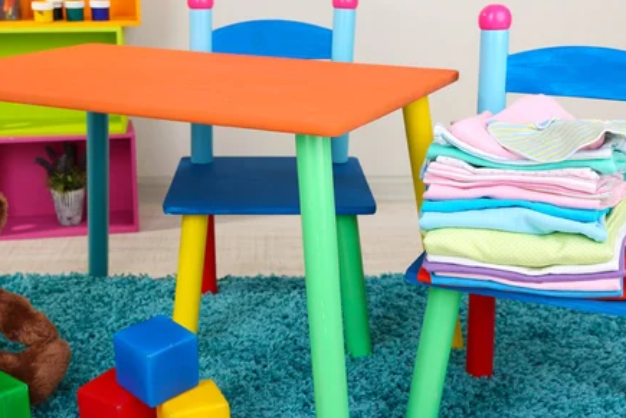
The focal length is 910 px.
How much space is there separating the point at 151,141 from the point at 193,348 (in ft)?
4.49

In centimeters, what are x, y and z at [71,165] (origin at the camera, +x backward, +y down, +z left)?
(-231, -11, 62)

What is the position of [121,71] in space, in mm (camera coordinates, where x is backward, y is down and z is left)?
(-1391, -210, 293)

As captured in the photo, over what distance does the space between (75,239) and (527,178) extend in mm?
1455

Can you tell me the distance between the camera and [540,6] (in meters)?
2.50

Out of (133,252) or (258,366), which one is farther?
(133,252)

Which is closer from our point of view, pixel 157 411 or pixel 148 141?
pixel 157 411

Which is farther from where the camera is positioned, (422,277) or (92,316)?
(92,316)

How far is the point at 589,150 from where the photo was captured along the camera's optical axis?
1103 millimetres

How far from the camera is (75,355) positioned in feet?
5.15

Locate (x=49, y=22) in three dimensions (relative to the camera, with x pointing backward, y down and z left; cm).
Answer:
(-219, -45, 64)

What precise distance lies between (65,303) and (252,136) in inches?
36.5

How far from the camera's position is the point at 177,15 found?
245 cm

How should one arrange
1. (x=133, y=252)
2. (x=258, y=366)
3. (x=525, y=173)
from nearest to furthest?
(x=525, y=173) → (x=258, y=366) → (x=133, y=252)

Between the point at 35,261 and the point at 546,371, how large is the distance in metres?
1.18

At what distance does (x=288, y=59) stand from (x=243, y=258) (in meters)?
0.73

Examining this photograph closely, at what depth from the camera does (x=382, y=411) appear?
54.7 inches

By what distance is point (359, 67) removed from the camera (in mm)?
1449

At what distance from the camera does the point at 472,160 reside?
3.69ft

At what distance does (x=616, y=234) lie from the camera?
1.10 m

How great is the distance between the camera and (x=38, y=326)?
55.0 inches

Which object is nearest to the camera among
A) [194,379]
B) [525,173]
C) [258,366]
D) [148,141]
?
[525,173]

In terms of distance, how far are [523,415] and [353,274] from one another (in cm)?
36
